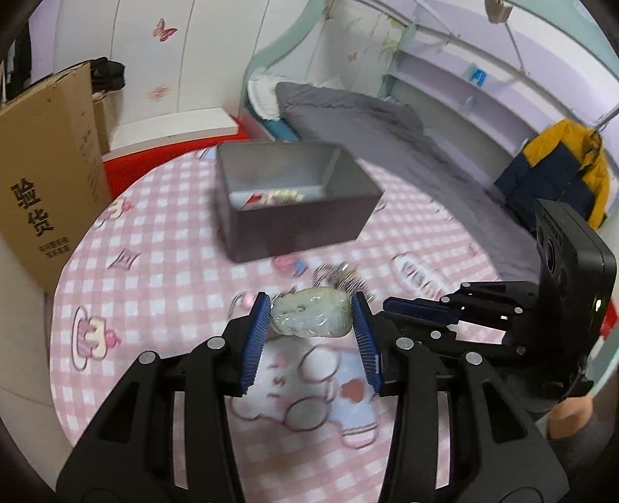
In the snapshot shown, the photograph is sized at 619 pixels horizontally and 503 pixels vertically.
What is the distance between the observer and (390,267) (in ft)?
0.81

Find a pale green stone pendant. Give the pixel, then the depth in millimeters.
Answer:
[310, 319], 117 millimeters

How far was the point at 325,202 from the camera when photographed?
0.19 meters

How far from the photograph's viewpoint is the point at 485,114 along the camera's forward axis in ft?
3.50

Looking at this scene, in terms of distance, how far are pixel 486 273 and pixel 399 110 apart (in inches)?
57.96

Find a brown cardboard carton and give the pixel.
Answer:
(50,170)

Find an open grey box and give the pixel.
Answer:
(298,201)

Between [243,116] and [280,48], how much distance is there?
46.7cm

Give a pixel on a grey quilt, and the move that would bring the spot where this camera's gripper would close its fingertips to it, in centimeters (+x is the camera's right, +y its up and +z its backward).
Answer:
[387, 128], offset (42.8, 65.0, -105.9)

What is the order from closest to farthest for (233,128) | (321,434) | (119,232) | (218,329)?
(321,434) → (218,329) → (119,232) → (233,128)

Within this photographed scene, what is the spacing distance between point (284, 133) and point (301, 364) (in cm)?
102.5

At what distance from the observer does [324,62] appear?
1.25 metres

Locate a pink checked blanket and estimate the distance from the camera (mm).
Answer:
(163, 271), 173 mm

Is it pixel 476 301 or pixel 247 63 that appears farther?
pixel 247 63

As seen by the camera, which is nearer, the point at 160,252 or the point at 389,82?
the point at 160,252

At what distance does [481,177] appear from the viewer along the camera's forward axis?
48.96 inches

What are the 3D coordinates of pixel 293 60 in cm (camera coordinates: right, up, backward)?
(-10.4, 106.9, -114.7)

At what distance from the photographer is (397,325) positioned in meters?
0.15

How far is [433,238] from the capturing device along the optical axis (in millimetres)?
308

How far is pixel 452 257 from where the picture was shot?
0.29 metres

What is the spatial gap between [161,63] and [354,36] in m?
1.21

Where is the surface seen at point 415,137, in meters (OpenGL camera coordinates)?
(0.614, 0.591, -1.224)
